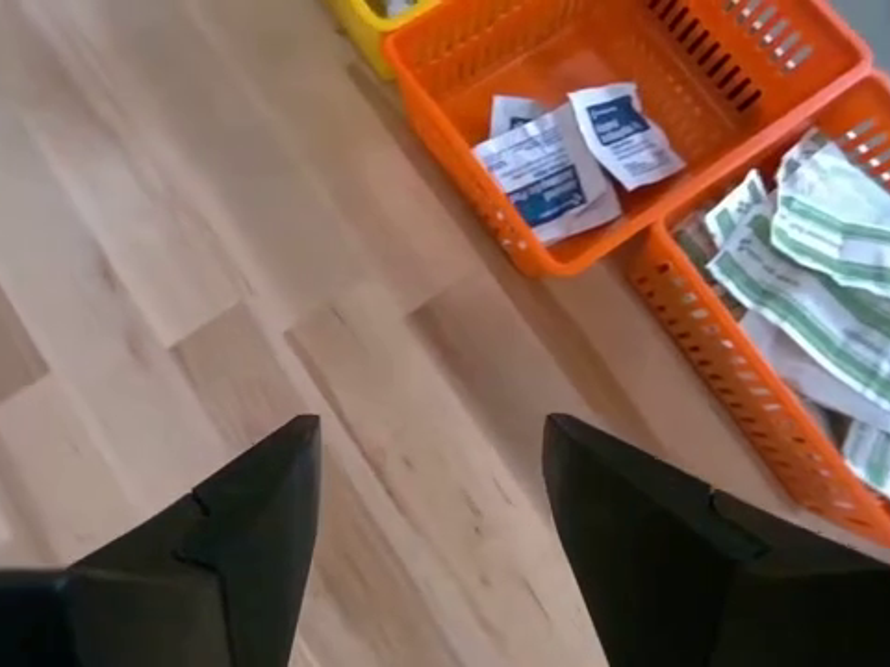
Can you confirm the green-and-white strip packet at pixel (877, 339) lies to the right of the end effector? yes
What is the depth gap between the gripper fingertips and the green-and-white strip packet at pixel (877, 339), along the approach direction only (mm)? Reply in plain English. The forward distance from the fingertips along the tool axis to the green-and-white strip packet at pixel (877, 339) is 102 mm.
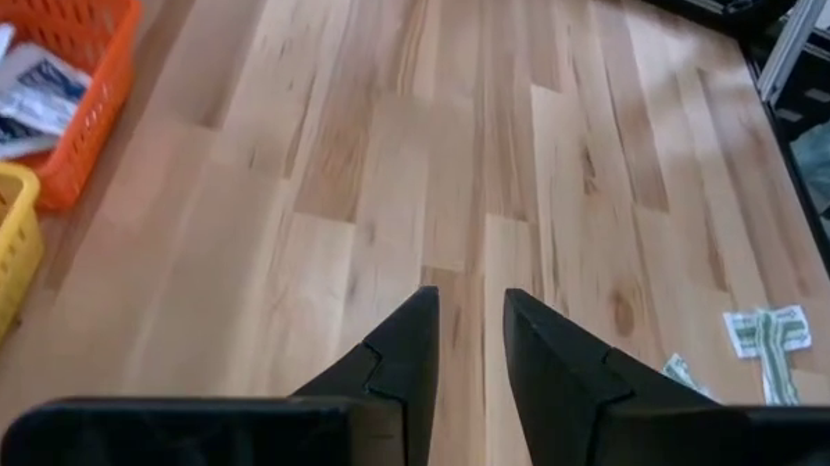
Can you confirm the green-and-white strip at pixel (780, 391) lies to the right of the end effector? yes
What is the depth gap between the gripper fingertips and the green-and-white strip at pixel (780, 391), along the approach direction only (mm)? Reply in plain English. The forward distance from the fingertips along the tool axis to the green-and-white strip at pixel (780, 391) is 183 mm.
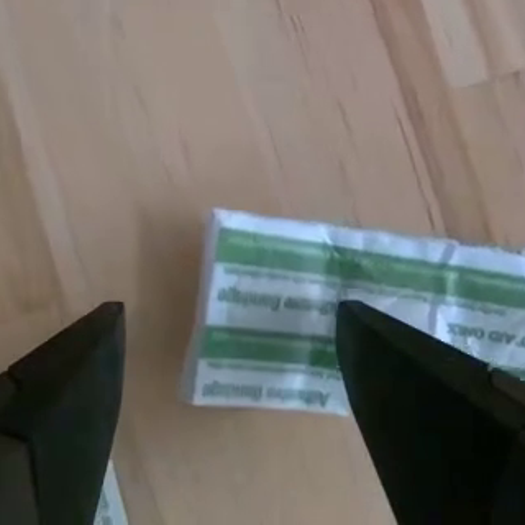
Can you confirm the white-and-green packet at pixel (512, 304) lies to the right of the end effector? yes
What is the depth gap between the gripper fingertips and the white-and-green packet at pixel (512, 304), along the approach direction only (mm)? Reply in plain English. The forward distance from the fingertips along the tool axis to the white-and-green packet at pixel (512, 304) is 9 mm.
